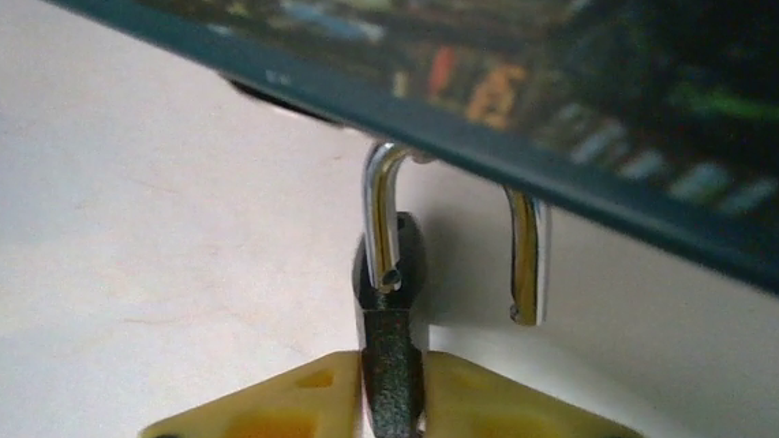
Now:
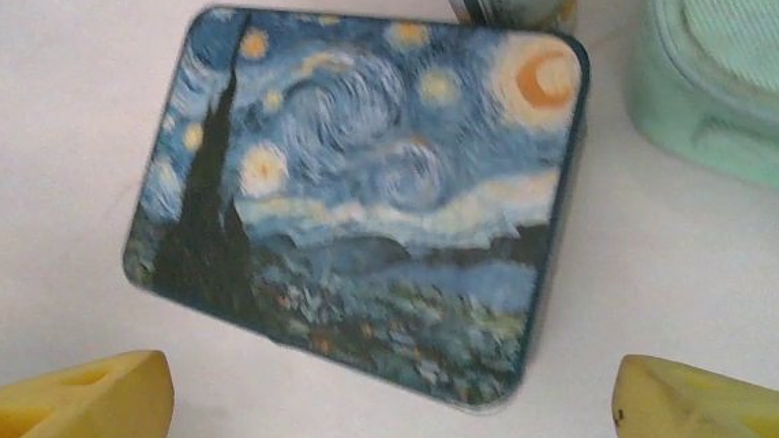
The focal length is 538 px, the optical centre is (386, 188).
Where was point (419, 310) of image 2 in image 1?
out of view
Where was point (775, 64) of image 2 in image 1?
out of view
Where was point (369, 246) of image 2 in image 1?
out of view
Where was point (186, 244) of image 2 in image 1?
out of view
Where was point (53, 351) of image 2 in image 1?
[4, 118]
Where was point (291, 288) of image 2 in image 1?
out of view
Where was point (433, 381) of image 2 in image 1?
out of view
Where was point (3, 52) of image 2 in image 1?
out of view
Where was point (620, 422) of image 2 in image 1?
on the gripper
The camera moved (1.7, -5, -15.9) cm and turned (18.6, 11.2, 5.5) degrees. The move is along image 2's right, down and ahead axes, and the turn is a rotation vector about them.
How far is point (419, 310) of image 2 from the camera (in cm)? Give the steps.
Match in image 1: out of view, so can't triangulate
Depth by eye ≈ 18.1 cm
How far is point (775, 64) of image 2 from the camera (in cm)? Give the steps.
Match in image 1: out of view, so can't triangulate
Depth by eye ≈ 14.1 cm
